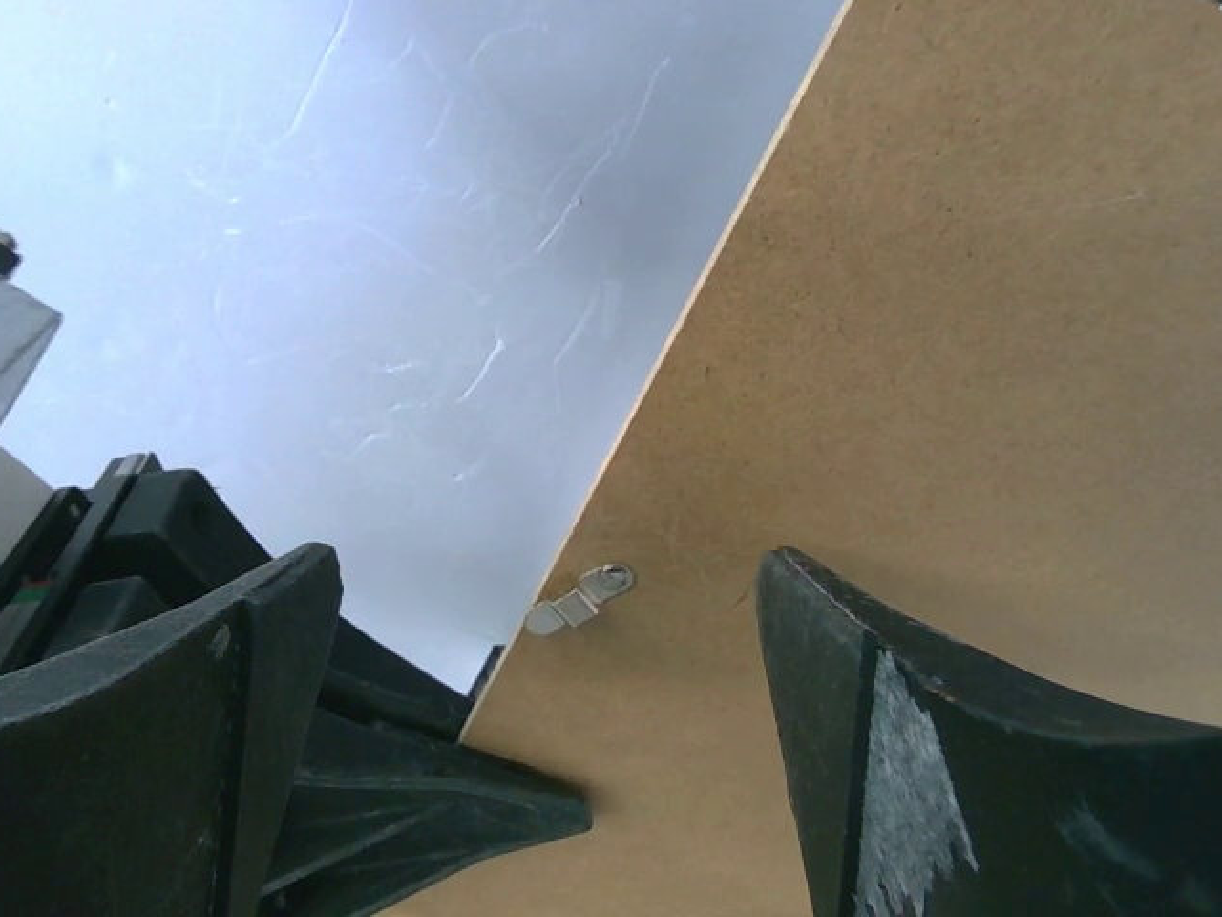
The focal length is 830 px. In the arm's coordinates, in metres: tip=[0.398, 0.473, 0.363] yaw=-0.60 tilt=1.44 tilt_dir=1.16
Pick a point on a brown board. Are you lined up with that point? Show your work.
Brown board: pixel (1020, 390)
Spot straight below the gripper: (542, 564)
Error right in the image ≈ 0.069 m
Error up in the image ≈ 0.018 m
Image right, in the arm's axes = (cos(yaw), sin(yaw)) = (cos(-0.60), sin(-0.60)) = (0.825, -0.565)
Image up, in the arm's axes = (-sin(yaw), cos(yaw)) = (0.565, 0.825)
Move = error right × image right + error up × image up = 0.069 × (0.825, -0.565) + 0.018 × (0.565, 0.825) = (0.067, -0.024) m
Target = tip + move = (0.398, 0.473) + (0.067, -0.024) = (0.465, 0.449) m
Distance to move = √(0.067² + (-0.024)²) = 0.071 m
Lined up (within 0.02 m)? 0.071 ≥ 0.02, so no
